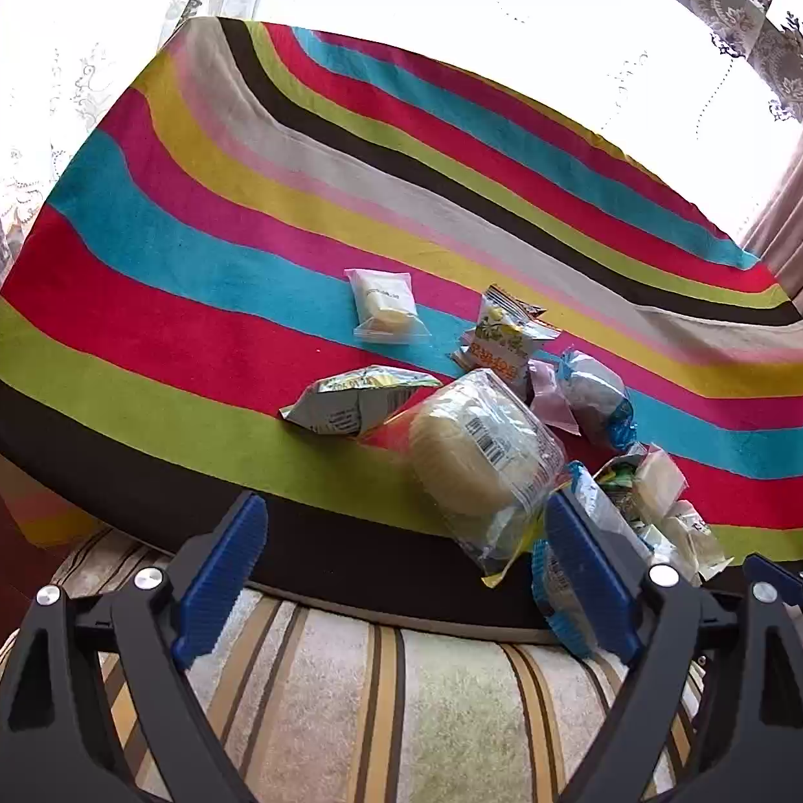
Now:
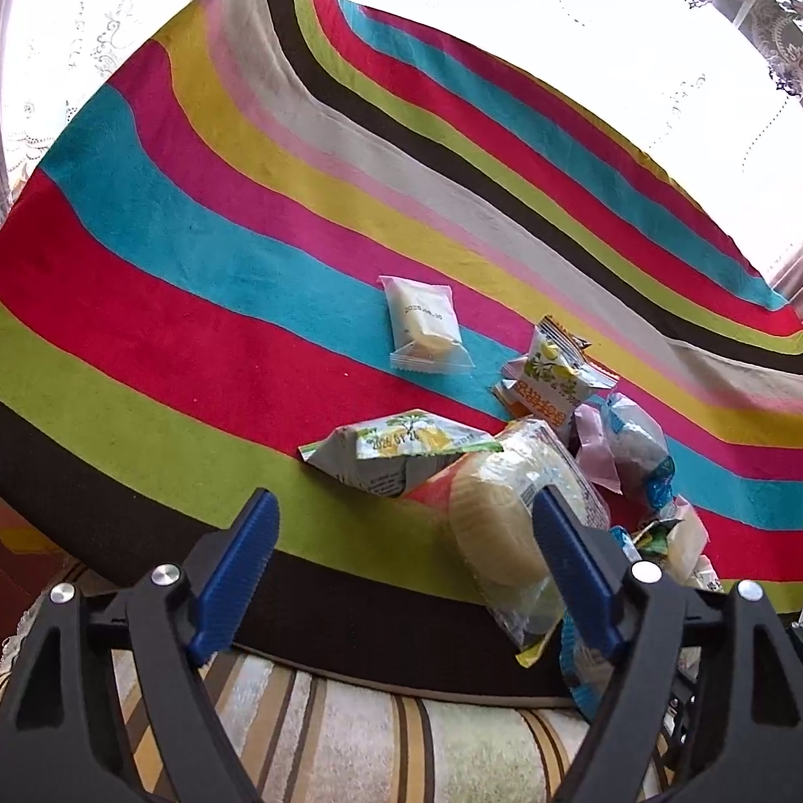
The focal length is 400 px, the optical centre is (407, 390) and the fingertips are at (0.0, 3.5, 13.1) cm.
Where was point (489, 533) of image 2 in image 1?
[441, 462]
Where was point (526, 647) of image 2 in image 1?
[492, 572]
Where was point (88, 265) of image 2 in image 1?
[95, 281]
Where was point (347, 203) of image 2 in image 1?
[314, 212]
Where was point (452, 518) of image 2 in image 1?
[413, 458]
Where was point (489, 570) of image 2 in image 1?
[447, 498]
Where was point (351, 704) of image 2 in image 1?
[330, 628]
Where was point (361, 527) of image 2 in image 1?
[335, 471]
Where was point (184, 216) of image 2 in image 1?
[174, 236]
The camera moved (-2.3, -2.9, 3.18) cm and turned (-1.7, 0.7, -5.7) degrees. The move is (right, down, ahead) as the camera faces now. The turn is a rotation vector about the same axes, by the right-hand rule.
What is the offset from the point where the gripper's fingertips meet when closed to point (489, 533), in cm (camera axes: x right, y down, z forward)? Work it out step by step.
In image 1: (441, 462)
Lens distortion: too large to triangulate
Estimated depth ≈ 15.4 cm
Right of the camera ≈ 3.4 cm
Down from the camera ≈ 5.8 cm
Offset = (right, down, depth) - fingertips = (3.4, 5.8, 15.4) - (0.0, 3.5, 13.1) = (3.4, 2.3, 2.3) cm
Between the fingers? no
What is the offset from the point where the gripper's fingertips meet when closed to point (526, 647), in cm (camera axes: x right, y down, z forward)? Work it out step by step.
In image 1: (492, 572)
Lens distortion: too large to triangulate
Estimated depth ≈ 14.5 cm
Right of the camera ≈ 5.3 cm
Down from the camera ≈ 11.4 cm
Offset = (right, down, depth) - fingertips = (5.3, 11.4, 14.5) - (0.0, 3.5, 13.1) = (5.3, 7.9, 1.4) cm
Between the fingers? no
